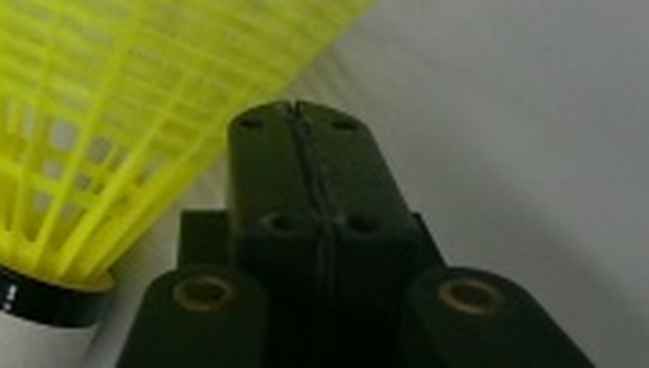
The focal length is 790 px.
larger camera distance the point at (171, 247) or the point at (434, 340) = The point at (171, 247)
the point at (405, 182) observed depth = 133 millimeters
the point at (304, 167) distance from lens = 89 millimeters
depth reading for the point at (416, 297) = 73 millimeters
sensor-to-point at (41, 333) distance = 100 millimeters
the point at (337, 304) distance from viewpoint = 77 millimeters
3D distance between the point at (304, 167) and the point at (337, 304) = 18 millimeters
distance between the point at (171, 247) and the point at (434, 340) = 60 millimeters
